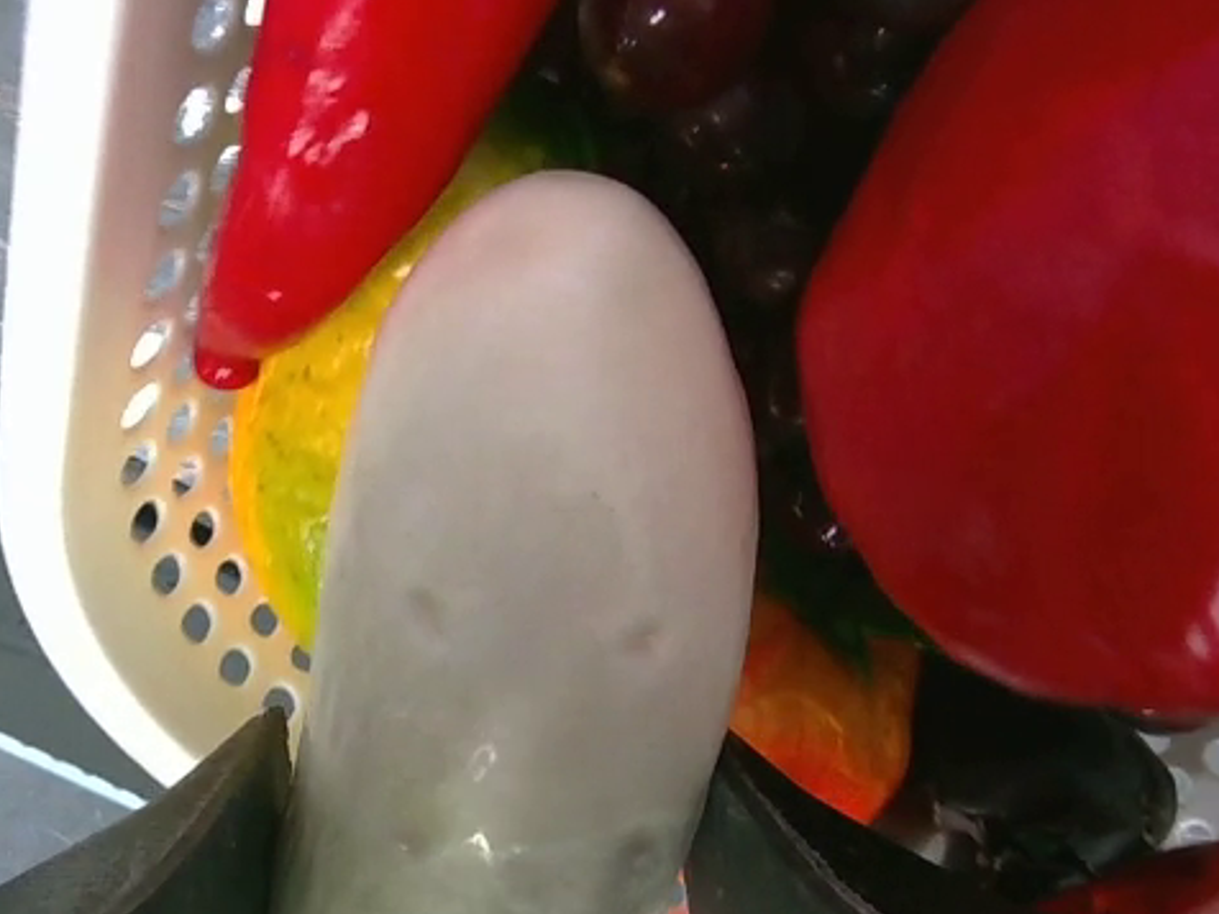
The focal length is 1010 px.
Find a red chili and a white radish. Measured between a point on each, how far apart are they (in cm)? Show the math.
Red chili: pixel (364, 121), depth ≈ 10.2 cm
White radish: pixel (518, 620), depth ≈ 10.1 cm
Gap across the image ≈ 5.3 cm
Depth gap = 10.2 - 10.1 = 0.1 cm
Straight-line distance = sqrt(gap across the image^2 + depth gap^2) = sqrt(5.3^2 + 0.1^2) = 5.3 cm
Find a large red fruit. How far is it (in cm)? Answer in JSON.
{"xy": [1081, 339], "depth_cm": 7.2}
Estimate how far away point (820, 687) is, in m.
0.168
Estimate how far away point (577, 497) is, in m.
0.099
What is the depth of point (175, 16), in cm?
10.5
